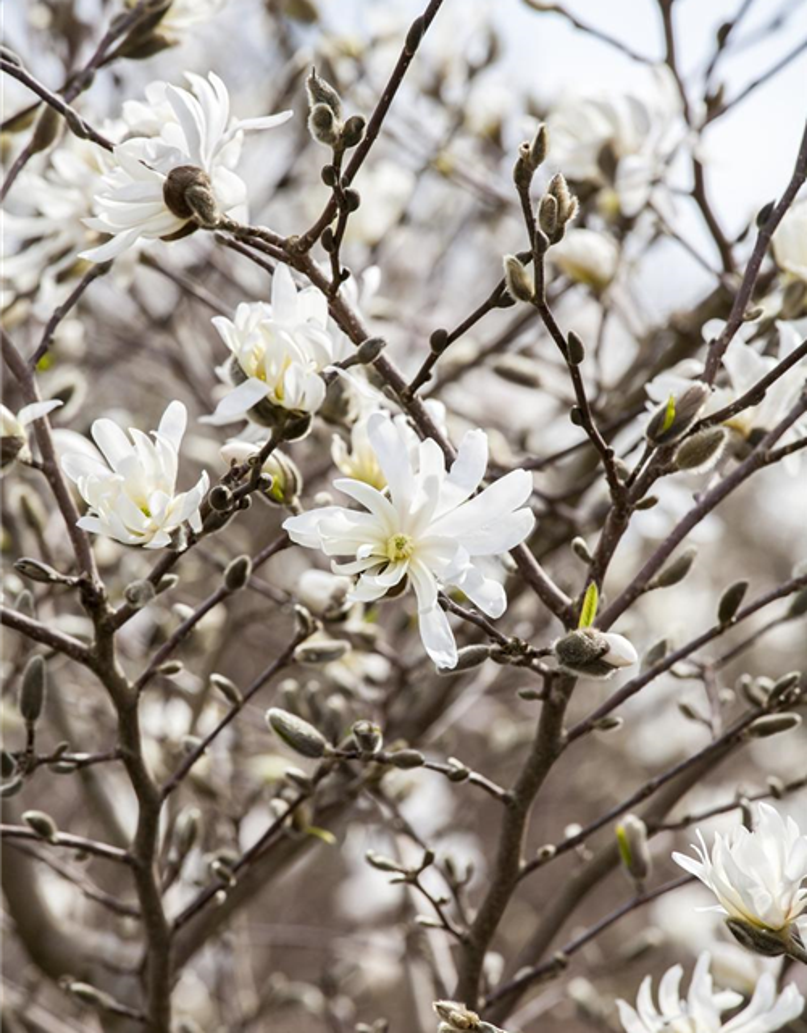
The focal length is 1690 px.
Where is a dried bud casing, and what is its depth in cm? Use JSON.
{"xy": [33, 690], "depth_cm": 64.4}
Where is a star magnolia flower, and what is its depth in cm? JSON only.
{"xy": [422, 530], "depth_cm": 55.7}
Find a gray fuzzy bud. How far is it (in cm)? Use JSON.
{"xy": [677, 415], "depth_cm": 56.6}
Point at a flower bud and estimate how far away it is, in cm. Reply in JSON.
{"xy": [594, 652], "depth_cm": 56.0}
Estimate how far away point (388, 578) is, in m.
0.553
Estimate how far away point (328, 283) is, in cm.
58.9
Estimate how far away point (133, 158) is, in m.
0.572
